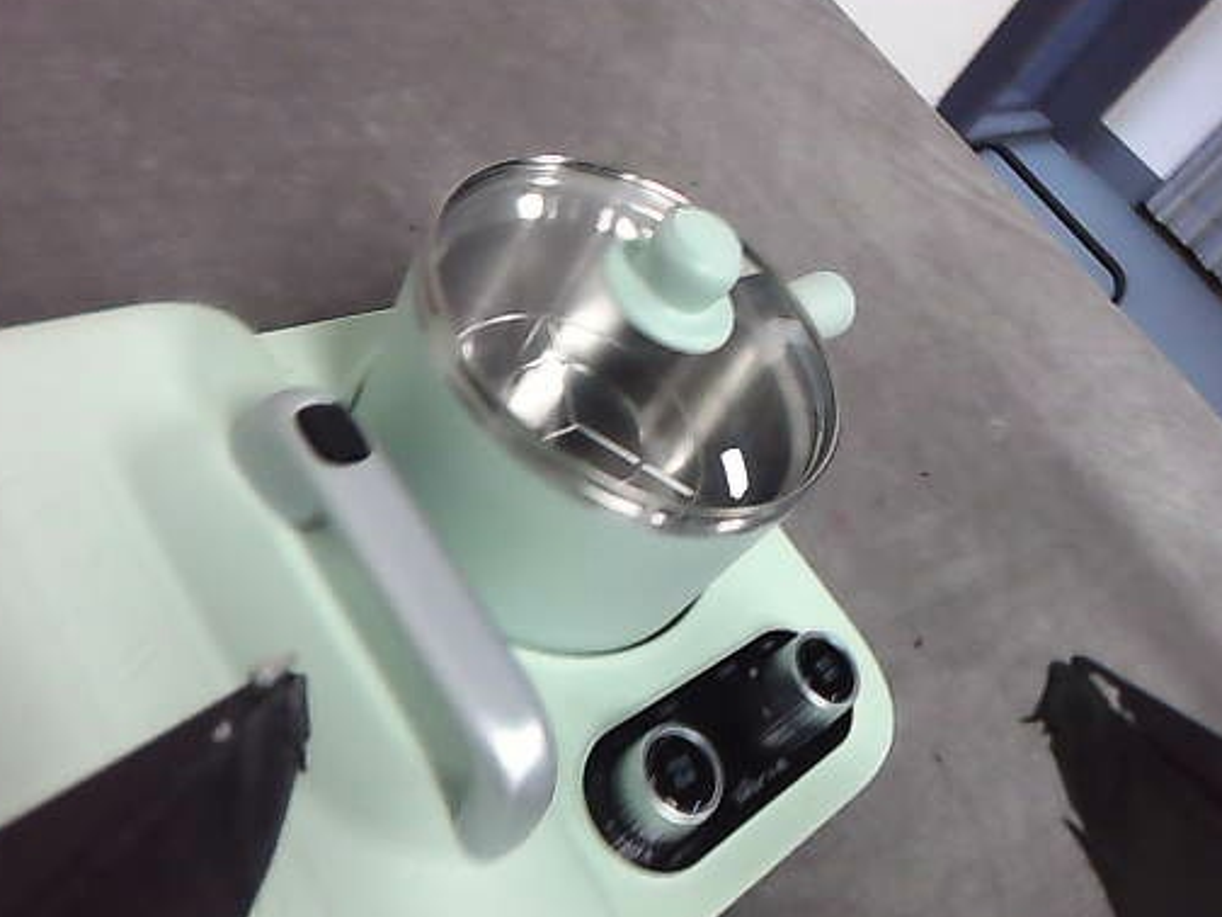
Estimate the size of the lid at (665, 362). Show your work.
Real size ≈ 15.3 cm
Opposite edges: (432, 242), (830, 447)
Size in pixels = √((830 - 432)² + (447 - 242)²) = 448 px
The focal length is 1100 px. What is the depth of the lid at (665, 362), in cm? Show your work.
Distance = focal length · real size / size in pixels = 1100 · 15.3 / 448 = 37.6 cm
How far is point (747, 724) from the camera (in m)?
0.41
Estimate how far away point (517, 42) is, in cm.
72.6
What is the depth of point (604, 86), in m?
0.75
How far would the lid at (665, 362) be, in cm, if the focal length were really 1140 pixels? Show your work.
Distance = focal length · real size / size in pixels = 1140 · 15.3 / 448 = 38.9 cm
